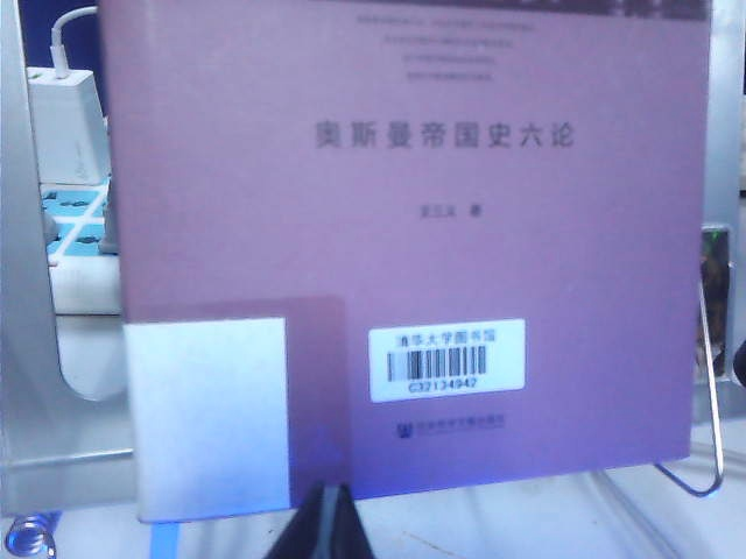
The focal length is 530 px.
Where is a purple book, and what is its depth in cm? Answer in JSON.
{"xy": [408, 233], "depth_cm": 12.7}
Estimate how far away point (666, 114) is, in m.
0.137
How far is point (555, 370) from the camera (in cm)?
14.2
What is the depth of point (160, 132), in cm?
11.5
